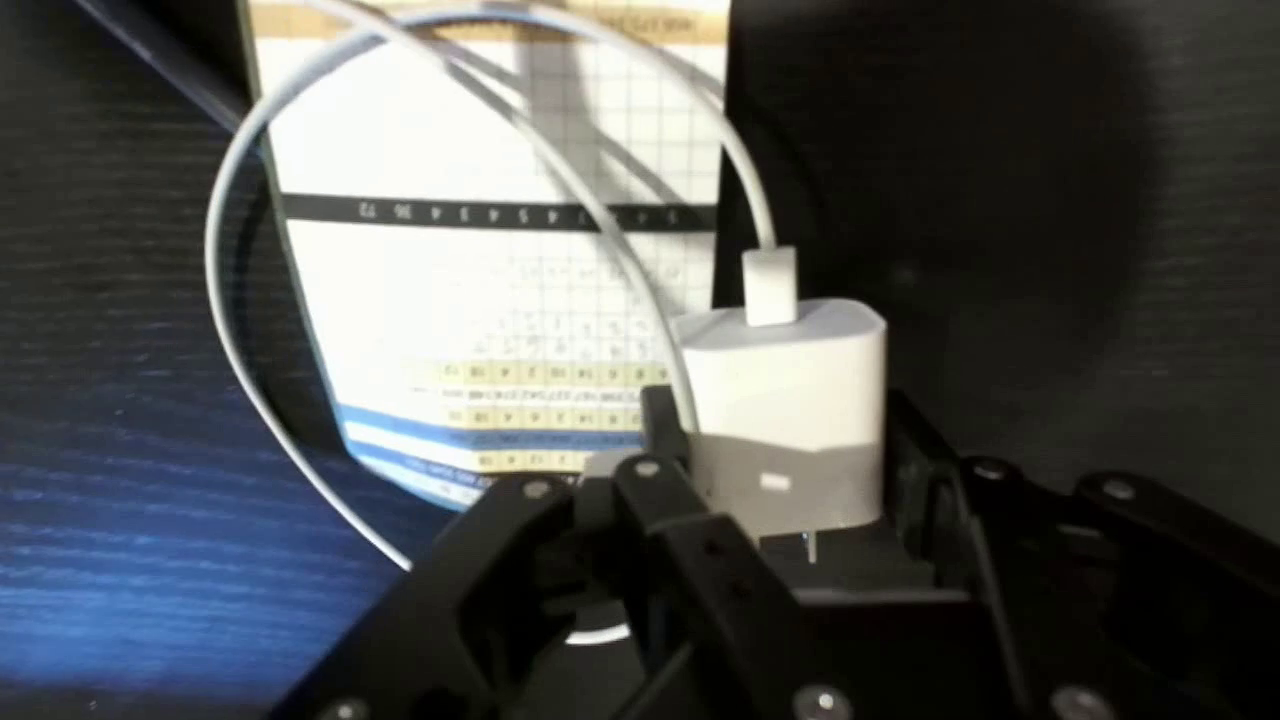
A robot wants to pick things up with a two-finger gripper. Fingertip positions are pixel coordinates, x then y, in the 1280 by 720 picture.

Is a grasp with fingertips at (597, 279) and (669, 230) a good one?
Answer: Yes

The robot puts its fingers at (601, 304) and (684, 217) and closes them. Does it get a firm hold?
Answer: Yes

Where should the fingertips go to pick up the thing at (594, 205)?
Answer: [[559, 305], [702, 188]]

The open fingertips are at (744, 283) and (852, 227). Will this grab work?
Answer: No

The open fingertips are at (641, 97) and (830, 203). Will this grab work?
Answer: No

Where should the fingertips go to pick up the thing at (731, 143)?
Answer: [[682, 180], [789, 110]]

